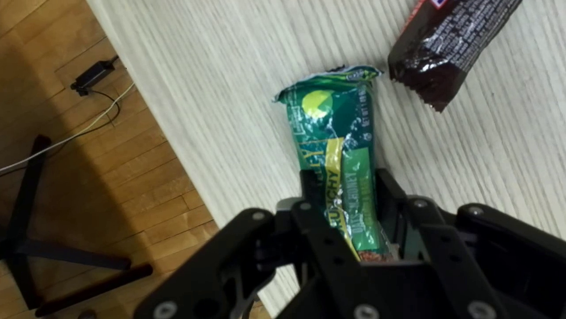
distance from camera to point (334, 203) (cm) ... 16
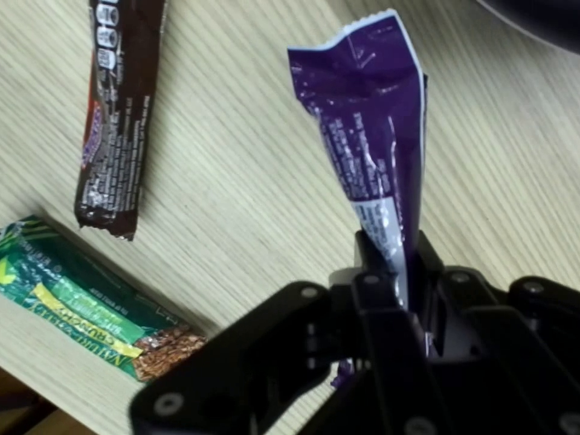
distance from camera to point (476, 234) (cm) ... 25
